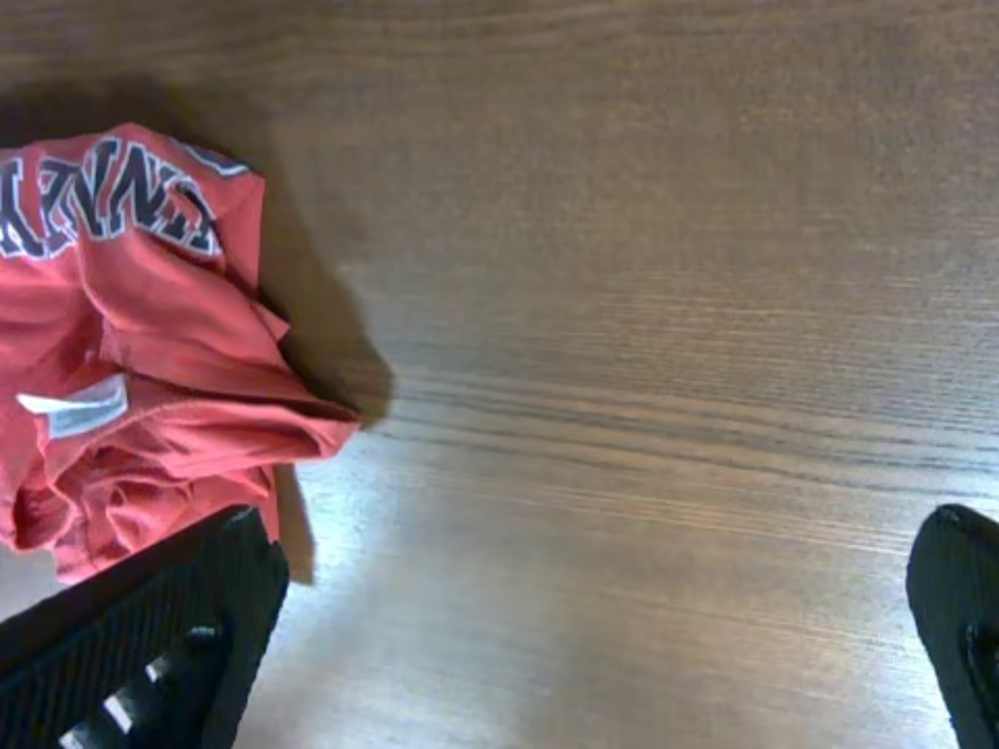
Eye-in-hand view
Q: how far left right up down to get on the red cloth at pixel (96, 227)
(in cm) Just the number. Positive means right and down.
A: -21.9, -0.7
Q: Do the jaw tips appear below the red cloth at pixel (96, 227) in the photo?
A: yes
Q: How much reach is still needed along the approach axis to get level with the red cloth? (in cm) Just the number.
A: 22.0
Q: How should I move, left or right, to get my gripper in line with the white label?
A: left
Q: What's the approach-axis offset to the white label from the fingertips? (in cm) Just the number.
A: 20.0
